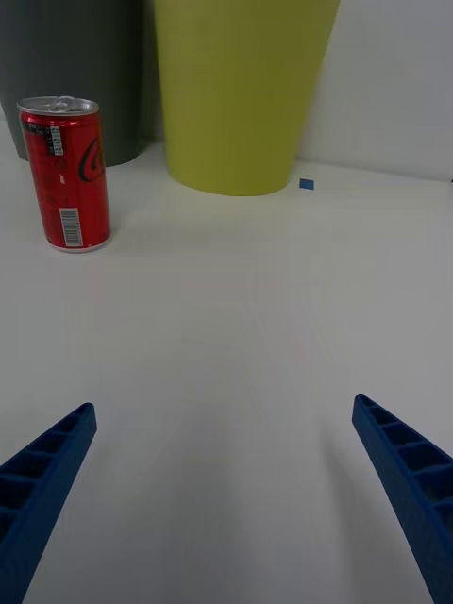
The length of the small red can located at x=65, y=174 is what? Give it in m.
0.109 m
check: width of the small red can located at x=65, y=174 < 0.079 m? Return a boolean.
true
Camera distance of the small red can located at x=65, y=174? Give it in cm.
25.4 cm
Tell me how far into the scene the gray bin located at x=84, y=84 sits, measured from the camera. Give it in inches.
15.6 in
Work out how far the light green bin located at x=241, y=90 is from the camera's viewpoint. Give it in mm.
353 mm
